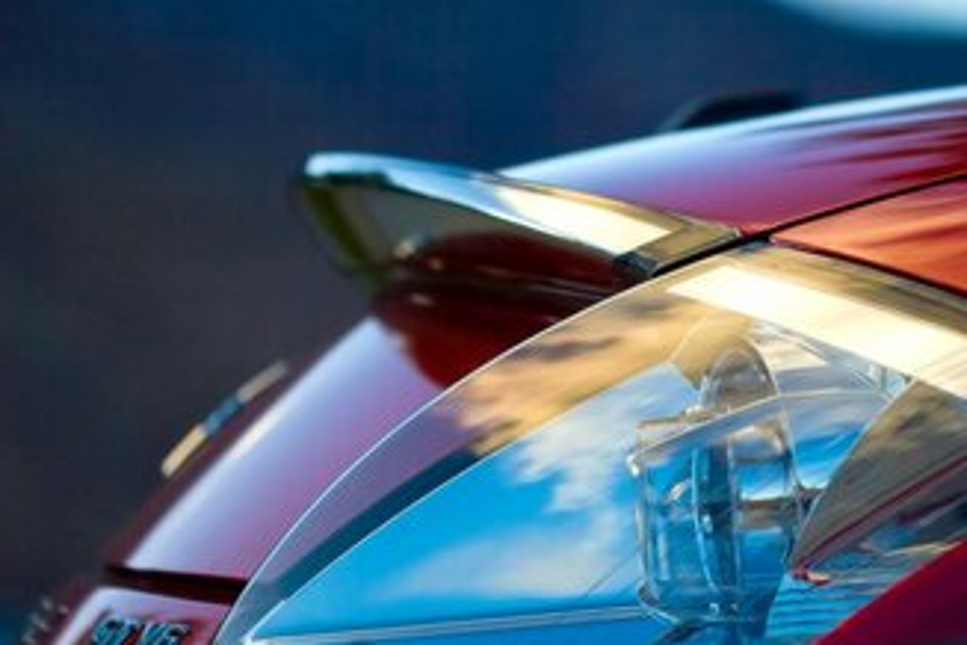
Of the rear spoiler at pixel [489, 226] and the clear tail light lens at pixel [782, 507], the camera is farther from the rear spoiler.
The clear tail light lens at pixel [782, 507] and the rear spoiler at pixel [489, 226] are 11.5 inches apart.
